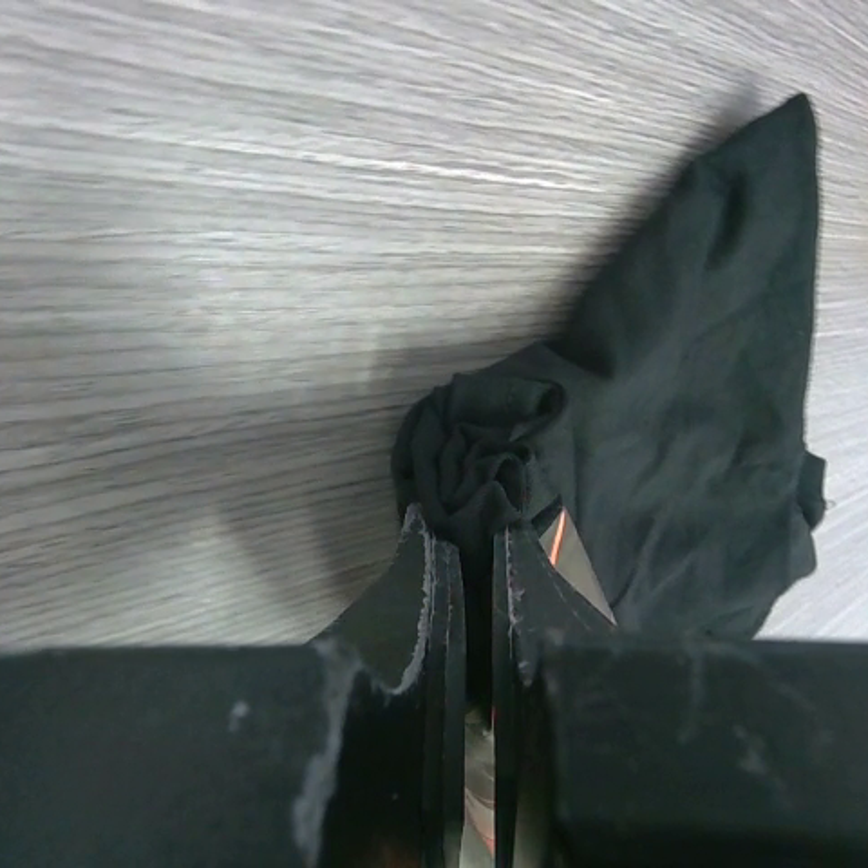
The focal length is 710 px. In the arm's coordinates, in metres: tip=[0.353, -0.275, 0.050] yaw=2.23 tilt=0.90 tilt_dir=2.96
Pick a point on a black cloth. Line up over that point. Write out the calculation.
Black cloth: pixel (653, 420)
Going straight down, the gripper lands at: (401, 489)
Gap right in the image ≈ 0.097 m
Gap up in the image ≈ -0.003 m
Image right, in the arm's axes = (cos(yaw), sin(yaw)) = (cos(2.23), sin(2.23)) = (-0.612, 0.790)
Image up, in the arm's axes = (-sin(yaw), cos(yaw)) = (-0.790, -0.612)
Move = gap right * image right + gap up * image up = 0.097 * (-0.612, 0.790) + (-0.003) * (-0.790, -0.612) = (-0.057, 0.078) m
Target = tip + move = (0.353, -0.275) + (-0.057, 0.078) = (0.296, -0.197) m
Distance to move = sqrt((-0.057)^2 + 0.078^2) = 0.097 m
Lined up already (within 0.02 m)? 0.097 >= 0.02, so no
